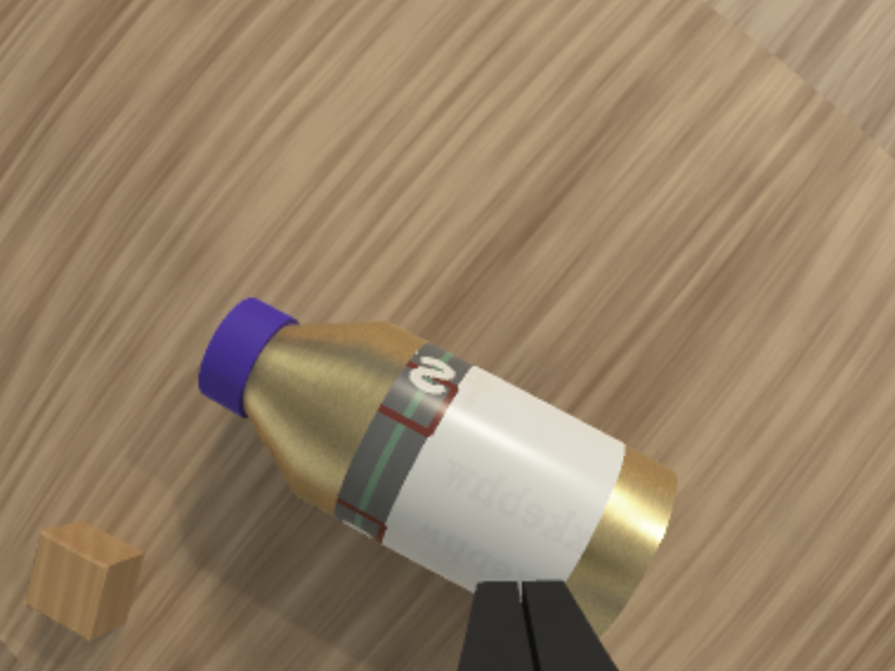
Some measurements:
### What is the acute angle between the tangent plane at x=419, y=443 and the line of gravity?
81°

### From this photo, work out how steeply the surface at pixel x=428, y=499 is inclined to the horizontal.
15°

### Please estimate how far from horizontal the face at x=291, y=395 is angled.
29°

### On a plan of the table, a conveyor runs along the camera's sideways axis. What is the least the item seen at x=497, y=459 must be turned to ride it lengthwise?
28°

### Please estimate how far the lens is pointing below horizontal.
82°

